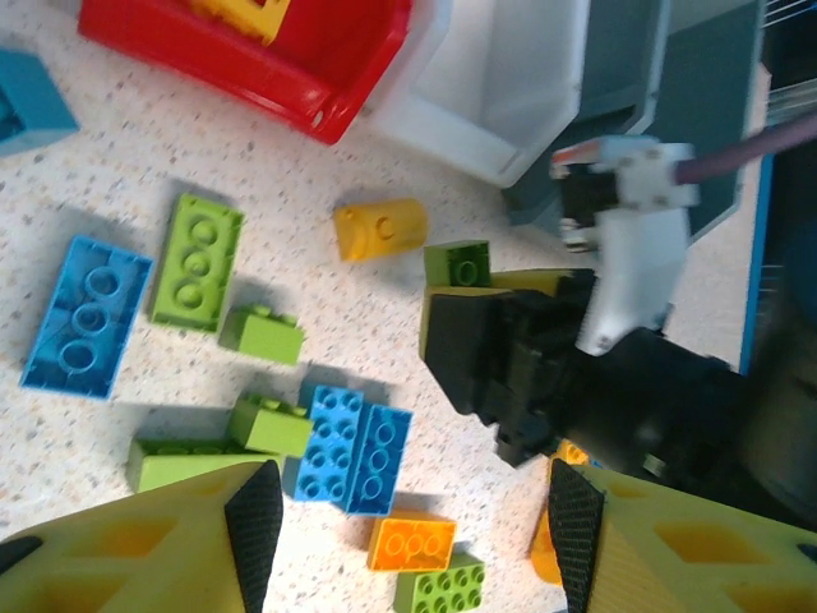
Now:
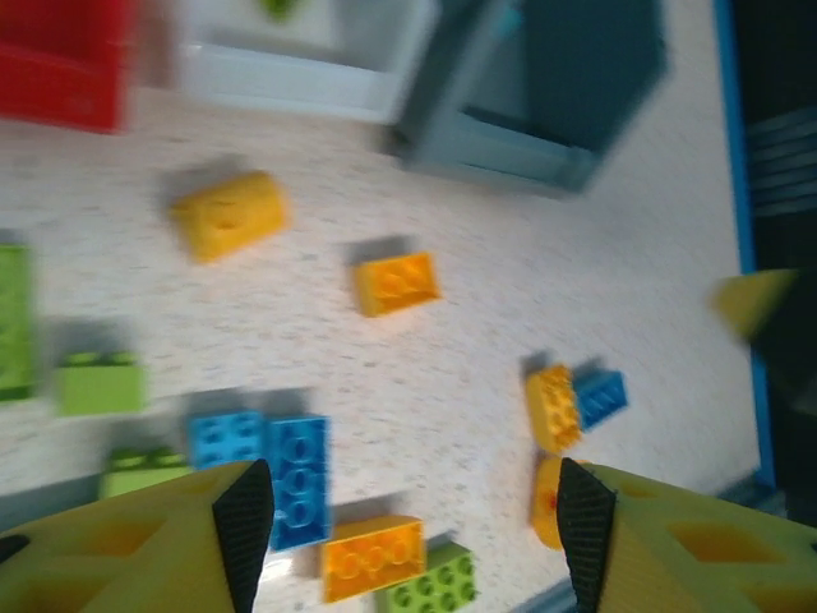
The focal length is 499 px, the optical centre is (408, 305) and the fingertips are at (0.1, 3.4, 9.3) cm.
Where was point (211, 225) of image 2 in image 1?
[373, 233]
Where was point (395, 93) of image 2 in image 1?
[519, 166]
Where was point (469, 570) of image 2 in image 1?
[479, 578]
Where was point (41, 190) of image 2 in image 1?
[255, 172]
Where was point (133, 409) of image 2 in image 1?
[288, 362]
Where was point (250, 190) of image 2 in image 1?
[408, 213]
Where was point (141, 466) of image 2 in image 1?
[279, 411]
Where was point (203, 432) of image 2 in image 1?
[321, 397]
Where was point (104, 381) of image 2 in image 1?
[275, 334]
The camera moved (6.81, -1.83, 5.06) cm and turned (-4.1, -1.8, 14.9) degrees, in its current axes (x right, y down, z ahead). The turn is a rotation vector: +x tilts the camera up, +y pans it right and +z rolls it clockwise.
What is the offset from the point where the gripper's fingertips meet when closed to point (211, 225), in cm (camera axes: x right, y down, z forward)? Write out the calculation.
Same point in image 1: (373, 233)
Lens distortion: small
With the camera's turn undone = (373, 233) rotated by (4.1, 1.8, -14.9) degrees = (366, 206)
Shift in x = 366 - 211 = 155 px
Pixels from centre = 366 - 408 = -42 px
Depth = (focal length * move right - pixels from centre * move ahead) / shift = (499 * 6.81 - (-42) * 5.06) / 155 = (3398.19 - (-212.52)) / 155 = 3610.71 / 155 = 23.3 cm
Right of the camera = (x - centre x) * depth / focal length = (211 - 408) * 23.3 / 499 = -9.2 cm
Down from the camera = (y - centre y) * depth / focal length = (225 - 305) * 23.3 / 499 = -3.7 cm
From the fingertips = (right, down, depth) - fingertips = (-9.2, -3.7, 23.3) - (0.1, 3.4, 9.3) = (-9.3, -7.1, 14.0) cm
Between the fingers? no
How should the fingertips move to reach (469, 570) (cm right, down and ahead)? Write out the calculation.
Same point in image 1: (479, 578)
Lens distortion: small
With the camera's turn undone = (479, 578) rotated by (4.1, 1.8, -14.9) degrees = (554, 507)
Shift in x = 554 - 469 = 85 px
Pixels from centre = 554 - 408 = 146 px
Depth = (focal length * move right - pixels from centre * move ahead) / shift = (499 * 6.81 - 146 * 5.06) / 85 = (3398.19 - 738.76) / 85 = 2659.43 / 85 = 31.3 cm
Right of the camera ~ 3.9 cm
Down from the camera ~ 16.8 cm
From the fingertips = (right, down, depth) - fingertips = (3.9, 16.8, 31.3) - (0.1, 3.4, 9.3) = (3.8, 13.4, 22.0) cm
Between the fingers? no
